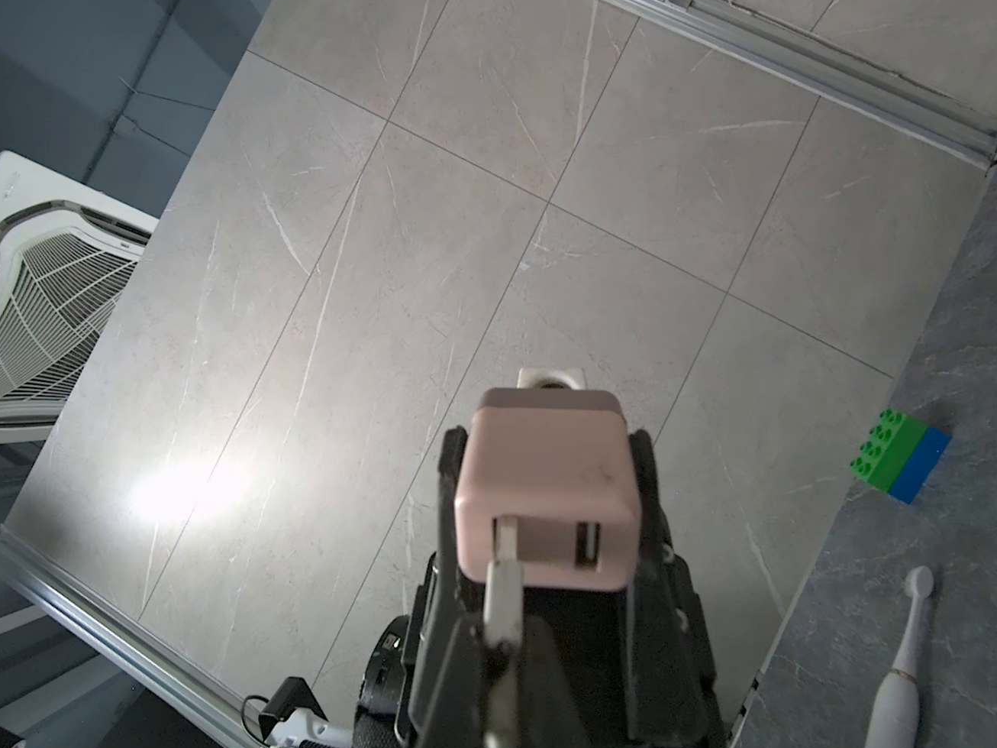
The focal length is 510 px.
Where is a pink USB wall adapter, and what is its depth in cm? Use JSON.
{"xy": [546, 500], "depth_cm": 10.7}
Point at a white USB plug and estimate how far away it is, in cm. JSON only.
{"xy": [501, 587], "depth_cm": 8.9}
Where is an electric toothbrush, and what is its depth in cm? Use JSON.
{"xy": [900, 684], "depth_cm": 35.2}
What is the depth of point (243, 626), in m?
0.648
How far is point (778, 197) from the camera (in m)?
0.649
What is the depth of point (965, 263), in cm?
52.1
